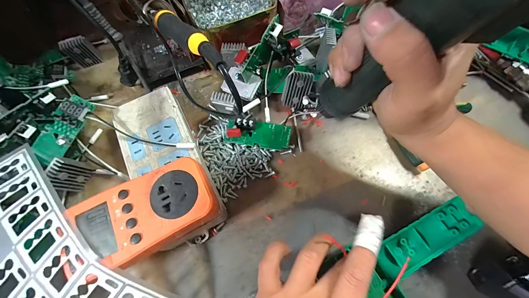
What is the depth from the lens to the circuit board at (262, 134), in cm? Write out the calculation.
Edges: (224, 136), (290, 145)
Actual size parallel to the image plane ≈ 8.0 cm
Size in the image = √((290 - 224)² + (145 - 136)²) = 67 px
Focal length ≈ 240 px
Depth = focal length × actual size / size in the image = 240 × 8.0 / 67 = 28.7 cm
